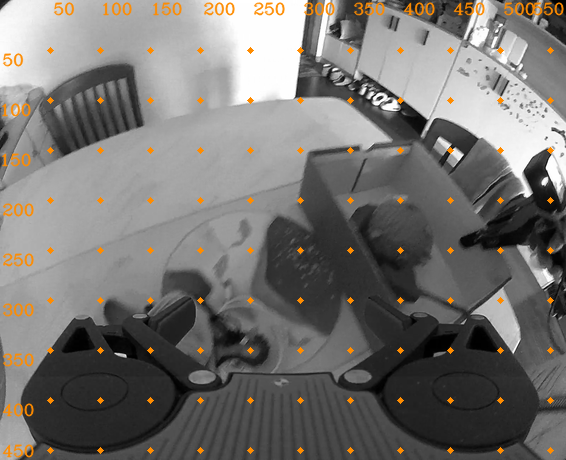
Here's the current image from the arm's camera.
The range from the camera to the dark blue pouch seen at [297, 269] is 0.37 m.
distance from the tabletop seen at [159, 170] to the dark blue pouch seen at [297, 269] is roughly 0.31 m
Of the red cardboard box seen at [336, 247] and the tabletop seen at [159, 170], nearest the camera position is the red cardboard box.
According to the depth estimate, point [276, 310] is 0.33 m from the camera.
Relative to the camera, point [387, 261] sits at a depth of 0.32 m.
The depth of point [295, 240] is 0.39 m.
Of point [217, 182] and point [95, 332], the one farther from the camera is point [217, 182].
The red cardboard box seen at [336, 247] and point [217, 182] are 0.24 m apart.
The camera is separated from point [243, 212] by 0.41 m.
